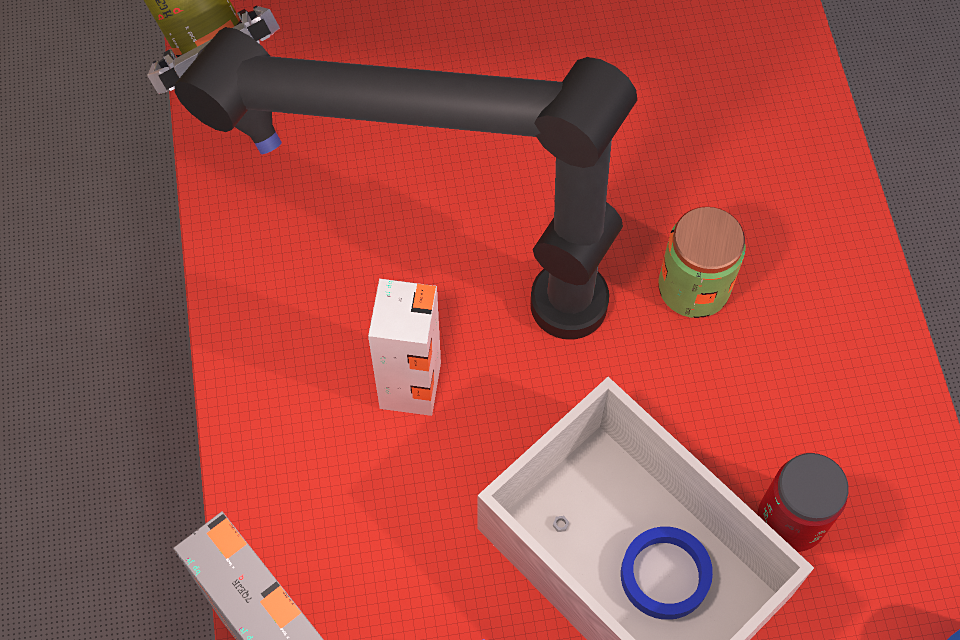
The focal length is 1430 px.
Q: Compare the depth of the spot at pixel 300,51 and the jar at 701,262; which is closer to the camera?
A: jar at 701,262
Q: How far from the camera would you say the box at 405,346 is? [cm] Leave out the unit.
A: 152
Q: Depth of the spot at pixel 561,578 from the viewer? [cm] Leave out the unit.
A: 149
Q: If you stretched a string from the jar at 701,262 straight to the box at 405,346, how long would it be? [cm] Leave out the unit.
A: 36
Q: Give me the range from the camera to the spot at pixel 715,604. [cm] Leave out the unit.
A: 160
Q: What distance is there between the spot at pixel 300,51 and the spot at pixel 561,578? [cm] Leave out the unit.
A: 83
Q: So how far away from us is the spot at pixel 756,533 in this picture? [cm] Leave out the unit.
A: 153
